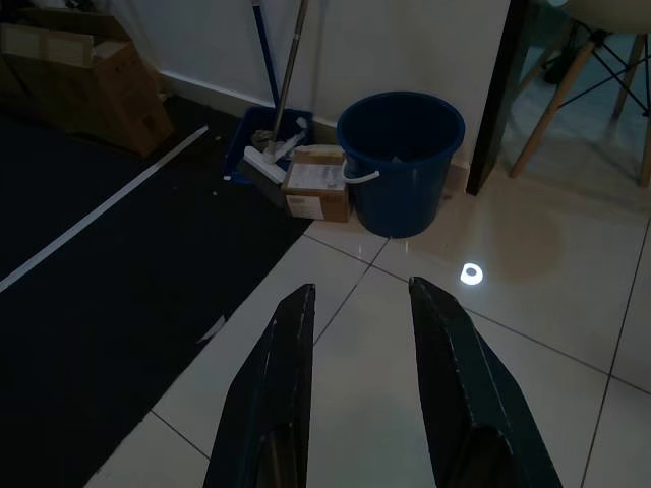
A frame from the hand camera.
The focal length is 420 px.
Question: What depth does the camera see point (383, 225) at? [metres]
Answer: Approx. 1.015 m

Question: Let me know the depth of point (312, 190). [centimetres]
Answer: Approx. 101.3 cm

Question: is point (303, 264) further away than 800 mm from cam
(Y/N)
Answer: Y

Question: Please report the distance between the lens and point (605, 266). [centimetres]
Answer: Approx. 94.9 cm

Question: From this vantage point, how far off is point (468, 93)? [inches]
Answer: Approx. 36.7 in

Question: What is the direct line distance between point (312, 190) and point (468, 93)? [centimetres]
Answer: Approx. 41.5 cm

